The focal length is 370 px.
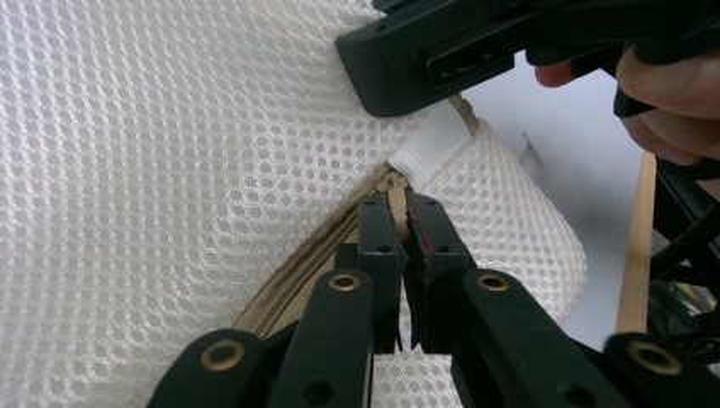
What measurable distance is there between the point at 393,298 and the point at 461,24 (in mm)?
67

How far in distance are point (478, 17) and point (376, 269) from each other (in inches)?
2.56

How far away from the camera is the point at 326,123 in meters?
0.112

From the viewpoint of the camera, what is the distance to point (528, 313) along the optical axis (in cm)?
5.7

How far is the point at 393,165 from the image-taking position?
11.1cm

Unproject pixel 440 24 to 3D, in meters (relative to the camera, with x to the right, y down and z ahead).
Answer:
(0.020, -0.043, 0.089)

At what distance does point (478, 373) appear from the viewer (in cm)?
6.3

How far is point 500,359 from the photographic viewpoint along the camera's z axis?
0.051 metres

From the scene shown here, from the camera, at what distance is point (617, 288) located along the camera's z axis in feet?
0.682

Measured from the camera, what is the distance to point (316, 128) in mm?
112

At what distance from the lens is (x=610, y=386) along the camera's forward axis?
0.044 metres

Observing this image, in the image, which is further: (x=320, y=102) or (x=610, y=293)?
(x=610, y=293)

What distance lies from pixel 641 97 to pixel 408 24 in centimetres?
6.1

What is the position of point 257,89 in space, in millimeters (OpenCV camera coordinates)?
(-30, -34, 109)

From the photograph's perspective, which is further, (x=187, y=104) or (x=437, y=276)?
(x=187, y=104)

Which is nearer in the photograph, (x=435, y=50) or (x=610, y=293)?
(x=435, y=50)

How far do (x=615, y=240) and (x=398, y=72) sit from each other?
0.201 meters
